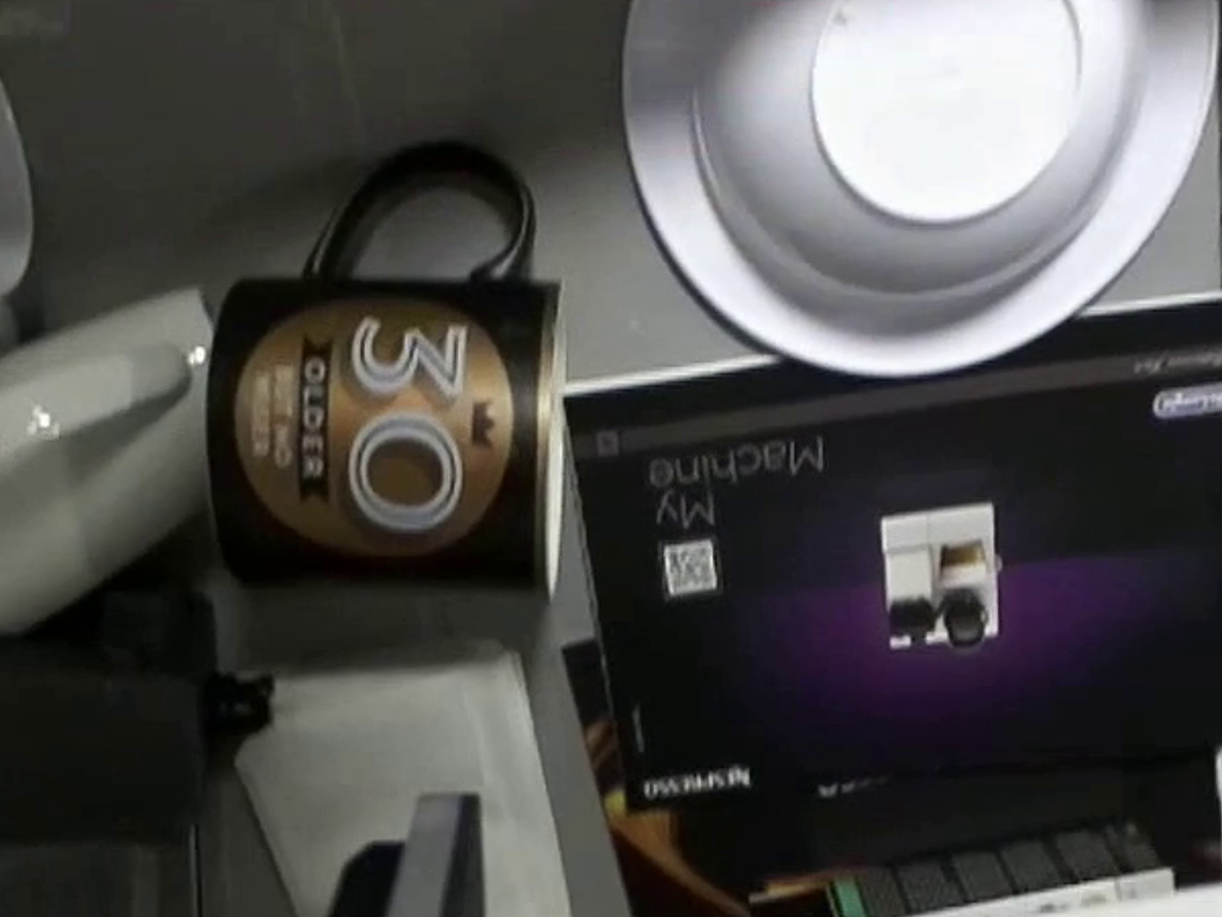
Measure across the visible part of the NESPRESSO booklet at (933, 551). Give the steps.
True size ~ 13.6 cm
Endpoints: (911, 381), (963, 771)
Size in pixels = sqrt((963 - 911)**2 + (771 - 381)**2) = 393 px
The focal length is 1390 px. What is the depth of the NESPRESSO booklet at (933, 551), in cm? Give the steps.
Depth = focal length * true size / size in pixels = 1390 * 13.6 / 393 = 48.1 cm
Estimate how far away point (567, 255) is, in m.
0.421
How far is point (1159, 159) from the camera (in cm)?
40.3
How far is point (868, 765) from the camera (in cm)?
48.2
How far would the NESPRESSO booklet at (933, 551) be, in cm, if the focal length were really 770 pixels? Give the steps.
Depth = focal length * true size / size in pixels = 770 * 13.6 / 393 = 26.6 cm
